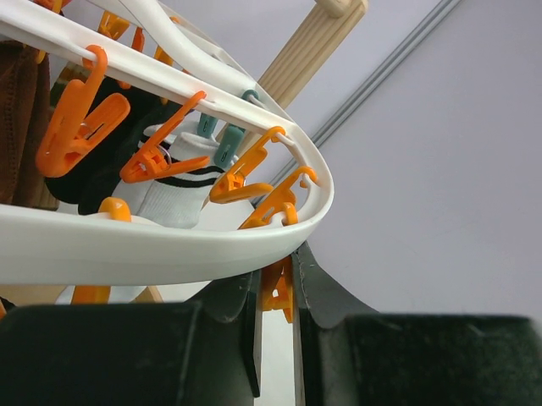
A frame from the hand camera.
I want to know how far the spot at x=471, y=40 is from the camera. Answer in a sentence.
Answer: The camera is 763 millimeters from the spot at x=471, y=40.
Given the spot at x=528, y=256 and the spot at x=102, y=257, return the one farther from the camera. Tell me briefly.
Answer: the spot at x=528, y=256
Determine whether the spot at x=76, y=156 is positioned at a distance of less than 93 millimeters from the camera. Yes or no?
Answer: No.
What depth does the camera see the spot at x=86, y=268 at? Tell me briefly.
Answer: 76 millimeters.
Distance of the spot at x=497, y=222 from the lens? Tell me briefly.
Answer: 723 millimeters or so.
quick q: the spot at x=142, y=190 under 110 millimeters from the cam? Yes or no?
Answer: No.
